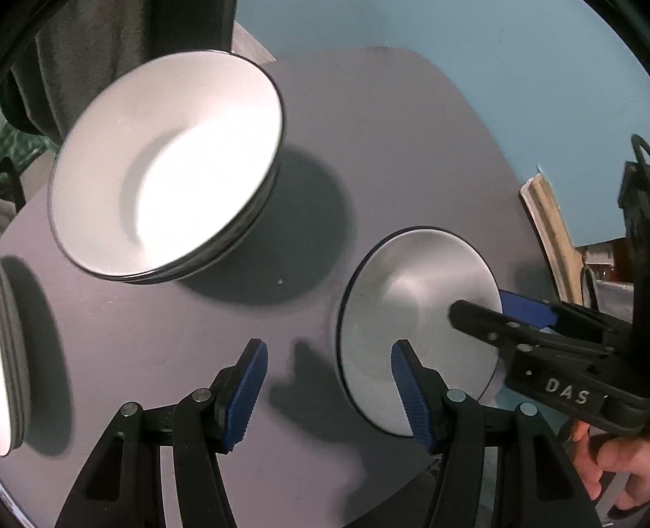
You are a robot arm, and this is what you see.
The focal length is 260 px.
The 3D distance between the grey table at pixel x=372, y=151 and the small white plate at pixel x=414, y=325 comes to 13.7 centimeters.
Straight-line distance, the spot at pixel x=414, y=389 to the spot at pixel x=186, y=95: 17.4 centimeters.
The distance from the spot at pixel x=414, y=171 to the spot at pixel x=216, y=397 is 20.9 centimeters.
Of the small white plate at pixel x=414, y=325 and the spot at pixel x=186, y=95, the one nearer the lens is the spot at pixel x=186, y=95.
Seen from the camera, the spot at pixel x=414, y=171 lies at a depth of 20.2 centimeters.
